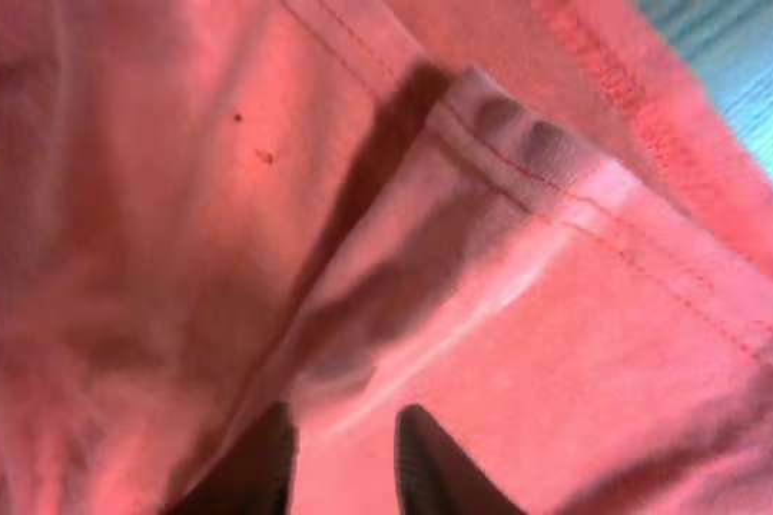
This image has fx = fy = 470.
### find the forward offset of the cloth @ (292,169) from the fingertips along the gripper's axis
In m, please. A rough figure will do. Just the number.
0.04

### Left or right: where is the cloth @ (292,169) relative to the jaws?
left

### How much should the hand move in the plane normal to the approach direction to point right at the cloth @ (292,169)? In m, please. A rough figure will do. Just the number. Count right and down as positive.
-0.01, -0.04

